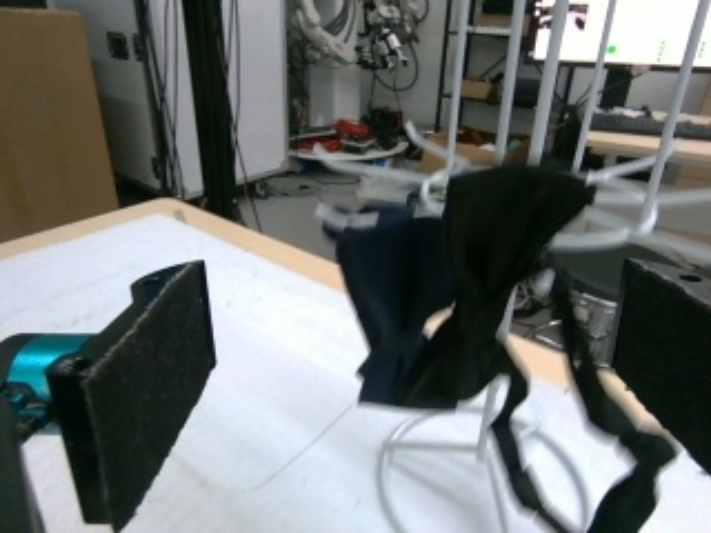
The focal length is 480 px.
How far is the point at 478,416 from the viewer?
372 mm

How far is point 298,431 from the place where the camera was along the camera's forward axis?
1.164 ft

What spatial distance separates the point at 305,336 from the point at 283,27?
7.881 ft

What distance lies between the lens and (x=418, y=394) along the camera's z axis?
19.4cm

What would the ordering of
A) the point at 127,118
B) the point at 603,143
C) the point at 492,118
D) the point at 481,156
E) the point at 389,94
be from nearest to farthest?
the point at 603,143 < the point at 127,118 < the point at 481,156 < the point at 492,118 < the point at 389,94

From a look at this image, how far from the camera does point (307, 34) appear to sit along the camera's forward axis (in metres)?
2.688

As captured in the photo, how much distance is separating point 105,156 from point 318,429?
6.441 feet

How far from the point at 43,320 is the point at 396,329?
428 mm

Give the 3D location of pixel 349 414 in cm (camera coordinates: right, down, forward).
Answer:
(-0.4, 11.3, 37.1)

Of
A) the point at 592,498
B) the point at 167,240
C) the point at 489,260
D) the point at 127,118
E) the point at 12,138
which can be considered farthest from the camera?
the point at 127,118

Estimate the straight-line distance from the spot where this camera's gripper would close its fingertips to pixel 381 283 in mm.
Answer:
61

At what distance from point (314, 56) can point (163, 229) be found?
2557mm

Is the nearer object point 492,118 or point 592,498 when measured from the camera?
point 592,498

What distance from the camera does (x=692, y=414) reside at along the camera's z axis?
0.077 metres

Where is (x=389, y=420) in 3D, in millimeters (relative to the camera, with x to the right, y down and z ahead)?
(26, 117, 366)

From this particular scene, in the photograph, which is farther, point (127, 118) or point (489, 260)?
point (127, 118)

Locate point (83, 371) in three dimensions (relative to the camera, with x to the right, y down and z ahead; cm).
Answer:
(-3.4, 1.3, 6.1)

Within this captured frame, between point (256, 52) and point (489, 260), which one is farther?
point (256, 52)

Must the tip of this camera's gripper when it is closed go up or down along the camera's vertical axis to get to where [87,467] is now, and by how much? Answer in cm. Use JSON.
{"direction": "down", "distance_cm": 2.0}

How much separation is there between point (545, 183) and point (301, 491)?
255 mm

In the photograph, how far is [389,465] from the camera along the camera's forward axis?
1.080 ft

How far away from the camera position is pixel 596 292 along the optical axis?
3.296 ft

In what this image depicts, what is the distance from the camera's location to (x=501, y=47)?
3003 mm

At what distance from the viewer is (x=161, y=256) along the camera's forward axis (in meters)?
0.594

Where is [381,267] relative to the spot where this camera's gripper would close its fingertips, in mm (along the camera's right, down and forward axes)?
(-1, -6, 59)

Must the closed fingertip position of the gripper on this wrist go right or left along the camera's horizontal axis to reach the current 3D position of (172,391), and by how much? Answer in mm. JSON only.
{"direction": "left", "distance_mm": 41}

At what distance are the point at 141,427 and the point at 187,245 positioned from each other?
0.581 meters
